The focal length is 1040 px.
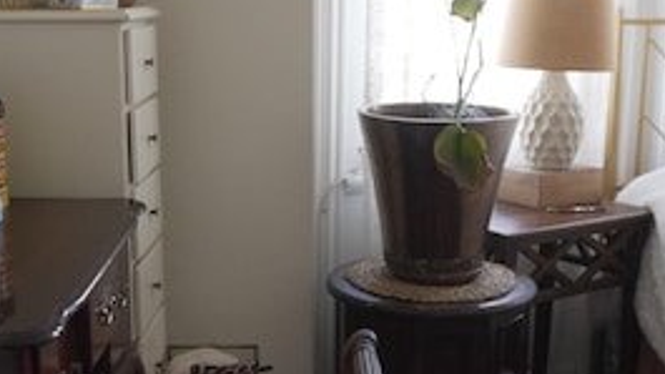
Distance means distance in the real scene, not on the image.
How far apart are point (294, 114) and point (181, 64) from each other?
280 mm

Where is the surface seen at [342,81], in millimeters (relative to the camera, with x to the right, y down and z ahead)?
(24, -265, 2633)

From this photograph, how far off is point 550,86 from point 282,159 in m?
0.68

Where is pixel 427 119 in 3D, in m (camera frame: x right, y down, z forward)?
(0.19, -0.13, 2.07)

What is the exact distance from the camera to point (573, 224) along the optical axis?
2370 millimetres

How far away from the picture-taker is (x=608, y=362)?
3.01 metres

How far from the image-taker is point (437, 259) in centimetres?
212

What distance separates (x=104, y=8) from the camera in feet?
6.17

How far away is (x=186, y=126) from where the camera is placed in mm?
2370

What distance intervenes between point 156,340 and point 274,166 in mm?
490

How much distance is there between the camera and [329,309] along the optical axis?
104 inches

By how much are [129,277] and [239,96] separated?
64cm

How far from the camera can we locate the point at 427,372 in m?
2.11

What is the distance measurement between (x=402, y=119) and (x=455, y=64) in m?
0.72

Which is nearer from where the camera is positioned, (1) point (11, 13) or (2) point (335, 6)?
(1) point (11, 13)

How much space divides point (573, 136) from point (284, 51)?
29.2 inches

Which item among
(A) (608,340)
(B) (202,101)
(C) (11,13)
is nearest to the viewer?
(C) (11,13)

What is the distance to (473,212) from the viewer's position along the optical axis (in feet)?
6.87

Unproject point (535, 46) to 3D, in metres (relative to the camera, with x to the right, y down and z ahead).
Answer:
(0.47, -0.32, 2.42)

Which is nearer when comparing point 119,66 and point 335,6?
point 119,66

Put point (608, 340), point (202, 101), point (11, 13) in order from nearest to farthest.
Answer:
point (11, 13) < point (202, 101) < point (608, 340)

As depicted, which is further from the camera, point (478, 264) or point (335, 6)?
point (335, 6)

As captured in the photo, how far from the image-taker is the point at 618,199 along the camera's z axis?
2732 millimetres
